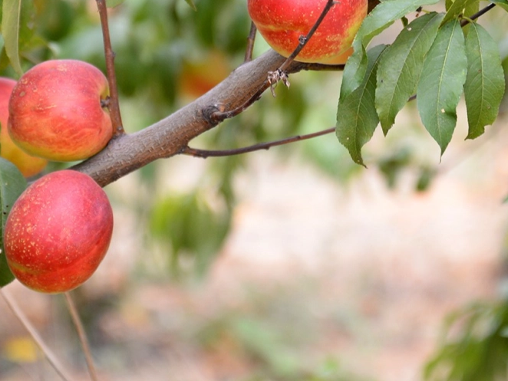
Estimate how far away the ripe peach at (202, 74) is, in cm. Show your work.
Edges: (178, 84), (230, 62)
Real size: about 5.6 cm
Apparent size = sqrt((230 - 178)^2 + (84 - 62)^2) = 56 px
Focal length: about 4020 px
Depth = focal length * real size / apparent size = 4020 * 5.6 / 56 = 402.0 cm
